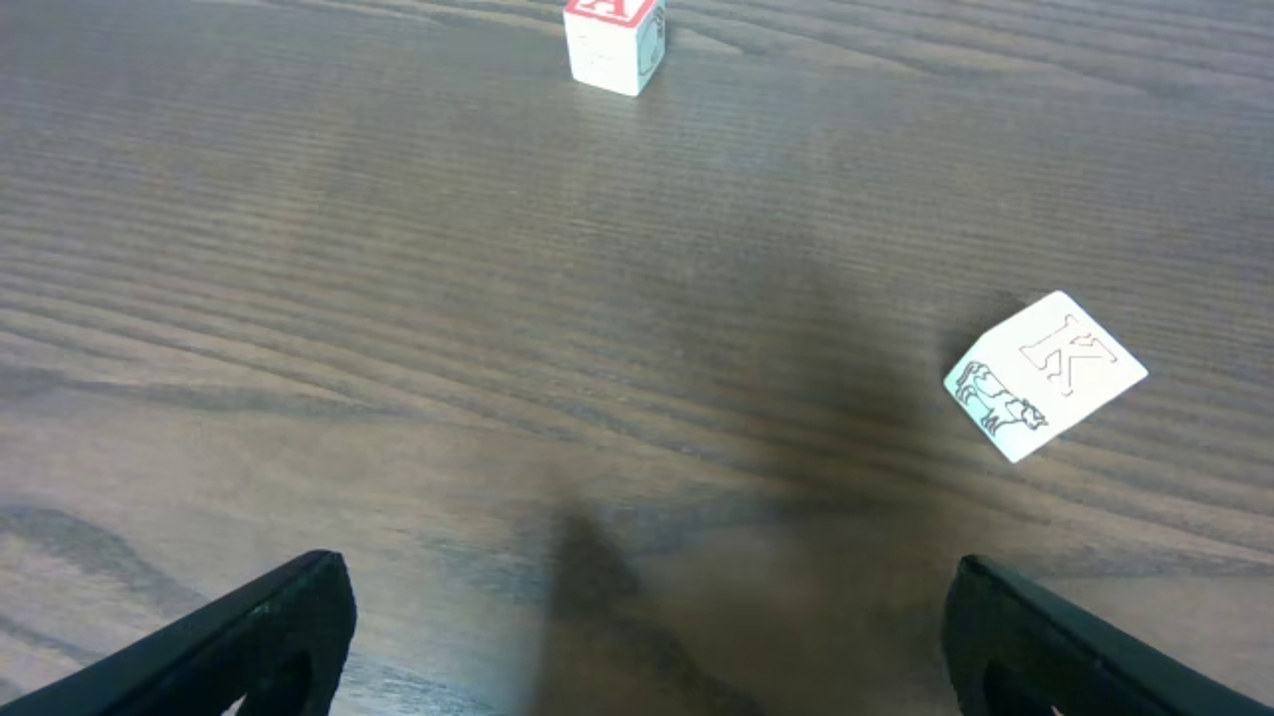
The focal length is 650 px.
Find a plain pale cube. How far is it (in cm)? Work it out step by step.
Position in the image: (618, 36)
Edge pixels: (568, 47), (663, 47)
Apparent size = 663 − 568 = 95 px
Actual size ≈ 3.8 cm
Depth = focal length × actual size / apparent size = 650 × 3.8 / 95 = 26.0 cm
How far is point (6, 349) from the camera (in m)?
0.211
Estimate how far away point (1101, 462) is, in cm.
18.5
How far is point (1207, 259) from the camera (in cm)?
21.6
